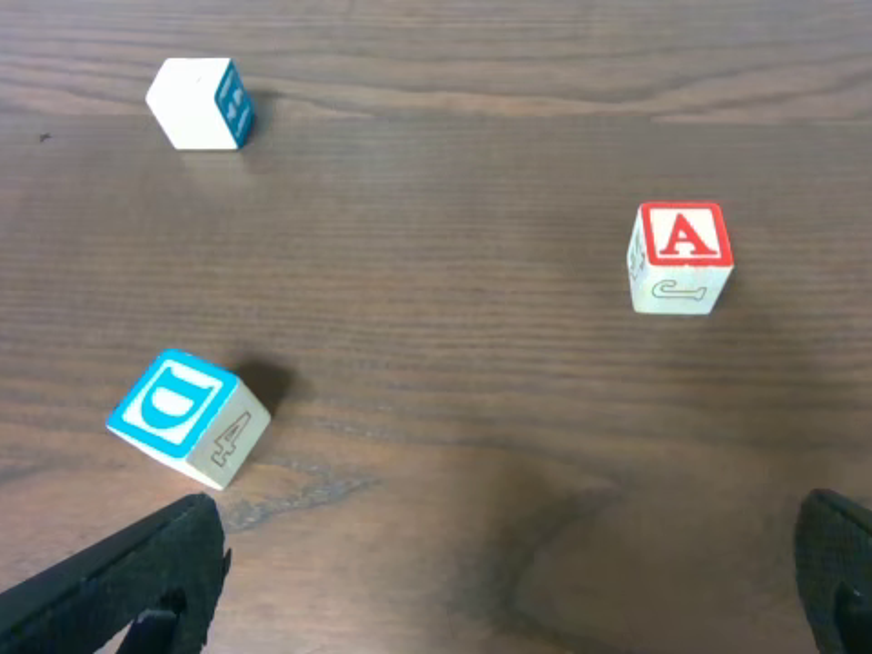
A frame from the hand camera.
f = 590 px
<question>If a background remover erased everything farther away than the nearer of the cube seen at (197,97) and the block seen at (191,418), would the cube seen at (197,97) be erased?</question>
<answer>yes</answer>
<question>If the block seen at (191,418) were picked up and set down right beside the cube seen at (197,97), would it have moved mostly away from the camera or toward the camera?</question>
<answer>away from the camera</answer>
